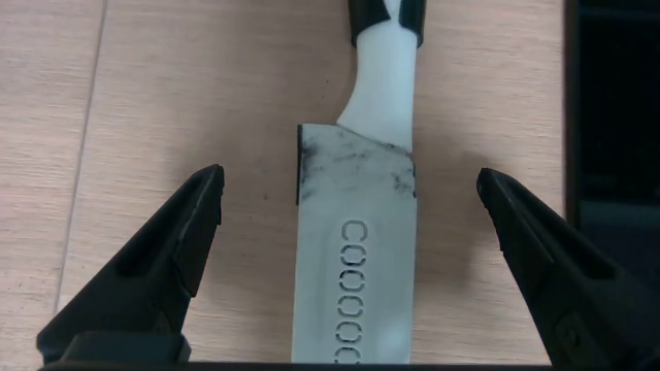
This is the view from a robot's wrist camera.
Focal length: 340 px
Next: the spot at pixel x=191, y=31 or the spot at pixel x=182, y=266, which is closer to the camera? the spot at pixel x=182, y=266
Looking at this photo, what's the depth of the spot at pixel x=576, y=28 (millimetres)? approx. 159 millimeters
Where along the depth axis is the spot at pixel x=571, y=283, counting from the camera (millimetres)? approx. 78 millimeters
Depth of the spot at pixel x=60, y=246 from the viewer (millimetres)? approx. 143 millimeters
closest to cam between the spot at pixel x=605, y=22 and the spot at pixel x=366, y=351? the spot at pixel x=366, y=351
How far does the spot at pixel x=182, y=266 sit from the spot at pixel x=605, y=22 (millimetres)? approx. 209 millimeters
